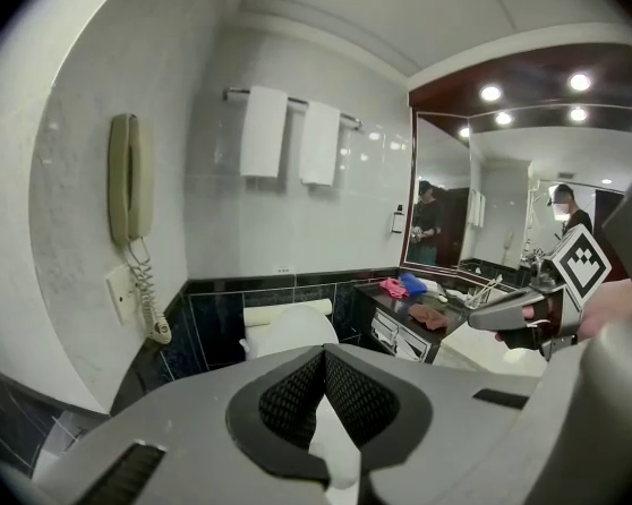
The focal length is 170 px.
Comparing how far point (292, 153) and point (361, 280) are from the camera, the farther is point (361, 280).
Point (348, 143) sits 74.6 cm from the camera.
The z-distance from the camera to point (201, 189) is 55.7 cm.
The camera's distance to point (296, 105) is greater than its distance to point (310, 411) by 53.2 cm.
